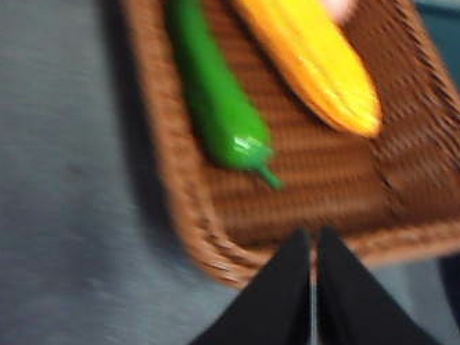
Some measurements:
The bumpy yellow-orange corn at (301, 39) closer than 12 cm to the fingertips?
no
How far away does the basket at (275, 205) sit from the point where this was shot? Report lengths in cm. Round it. Use a full sentence.
In this image, the depth of the basket at (275, 205) is roughly 35 cm.
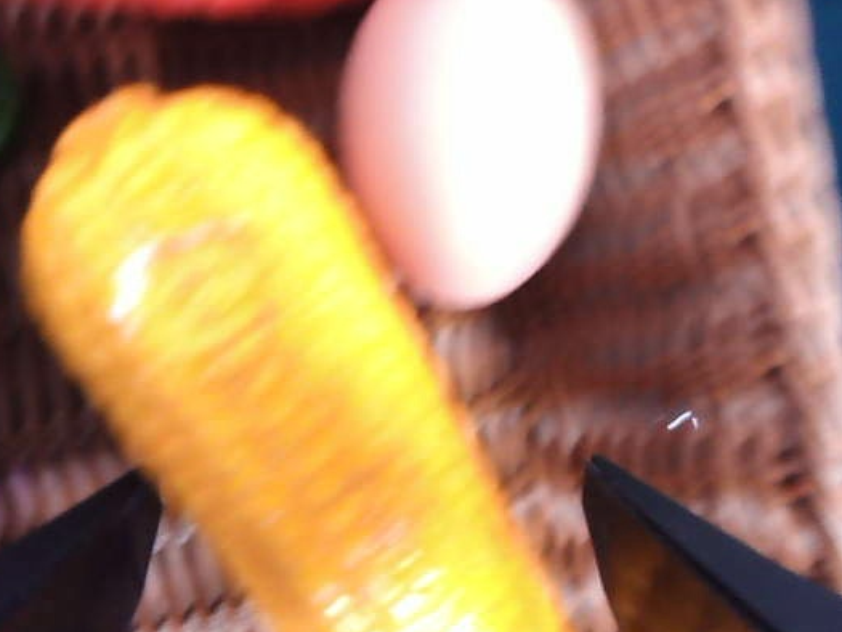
The corn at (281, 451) closer than 1.2 cm to the fingertips?
no
How far away does the pinkish egg sit from the point where this was shot? Report lengths in cm. Round it. Use a full sentence.
In this image, the depth of the pinkish egg is roughly 12 cm.
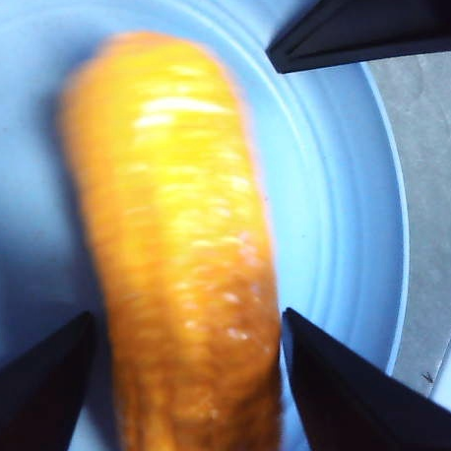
The yellow-orange corn closer than 1 cm to the fingertips?
no
